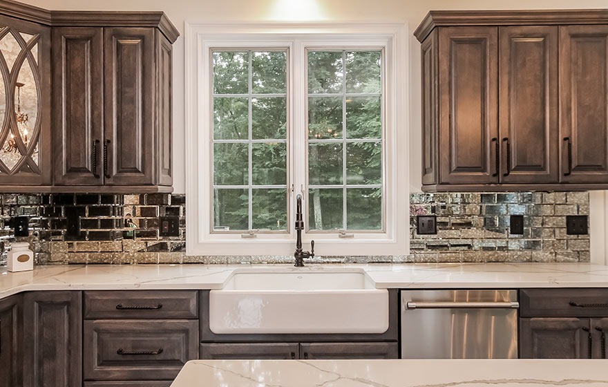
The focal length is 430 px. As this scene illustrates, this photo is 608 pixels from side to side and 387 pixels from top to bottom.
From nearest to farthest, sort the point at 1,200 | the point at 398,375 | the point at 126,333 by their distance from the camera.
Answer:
the point at 398,375 → the point at 126,333 → the point at 1,200

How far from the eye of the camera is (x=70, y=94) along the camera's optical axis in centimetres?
238

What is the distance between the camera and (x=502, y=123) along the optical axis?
239cm

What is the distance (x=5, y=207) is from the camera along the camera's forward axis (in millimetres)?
2568

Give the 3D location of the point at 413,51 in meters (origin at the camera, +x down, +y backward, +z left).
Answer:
(-0.90, -2.75, -0.69)

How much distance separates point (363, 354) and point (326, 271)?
0.57 meters

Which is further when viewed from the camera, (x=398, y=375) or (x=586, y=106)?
(x=586, y=106)

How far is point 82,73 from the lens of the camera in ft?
7.77

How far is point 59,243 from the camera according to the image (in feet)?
8.85

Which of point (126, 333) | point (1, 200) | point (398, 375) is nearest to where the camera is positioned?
point (398, 375)

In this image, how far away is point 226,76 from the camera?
9.37 feet

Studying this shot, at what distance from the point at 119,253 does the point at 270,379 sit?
2111mm

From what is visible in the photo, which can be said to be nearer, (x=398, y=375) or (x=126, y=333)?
(x=398, y=375)

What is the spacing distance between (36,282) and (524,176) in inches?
101

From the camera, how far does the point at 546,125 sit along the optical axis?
2.38m

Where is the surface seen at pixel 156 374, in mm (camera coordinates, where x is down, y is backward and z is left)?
(882, -2111, 717)

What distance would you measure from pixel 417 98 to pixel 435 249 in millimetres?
959

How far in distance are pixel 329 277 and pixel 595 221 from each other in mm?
1705

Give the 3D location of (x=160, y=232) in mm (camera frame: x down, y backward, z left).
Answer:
(245, -2723, 899)

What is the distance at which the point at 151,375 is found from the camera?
6.92ft

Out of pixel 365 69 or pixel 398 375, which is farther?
pixel 365 69

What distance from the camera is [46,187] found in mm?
2350

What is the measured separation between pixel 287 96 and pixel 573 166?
5.62 ft
